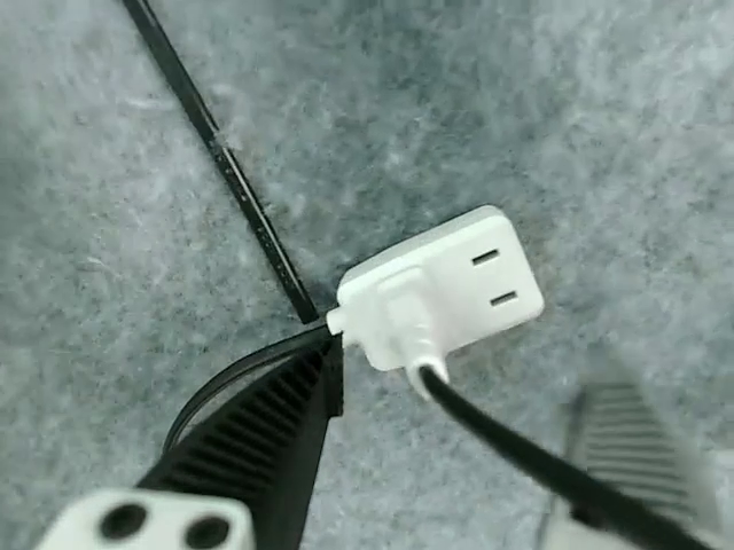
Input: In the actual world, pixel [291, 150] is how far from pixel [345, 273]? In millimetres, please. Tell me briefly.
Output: Best guess: 36 millimeters.
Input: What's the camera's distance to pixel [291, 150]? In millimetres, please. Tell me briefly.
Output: Somewhere near 137 millimeters.
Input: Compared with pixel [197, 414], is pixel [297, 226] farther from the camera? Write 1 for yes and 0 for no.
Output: 0
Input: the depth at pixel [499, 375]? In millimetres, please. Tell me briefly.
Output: 163 millimeters.
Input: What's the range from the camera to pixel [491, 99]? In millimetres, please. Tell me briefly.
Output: Close to 129 millimeters.
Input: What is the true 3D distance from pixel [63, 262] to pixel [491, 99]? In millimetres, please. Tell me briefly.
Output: About 129 millimeters, straight-line.
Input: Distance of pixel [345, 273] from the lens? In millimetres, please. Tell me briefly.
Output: Its depth is about 144 millimeters.
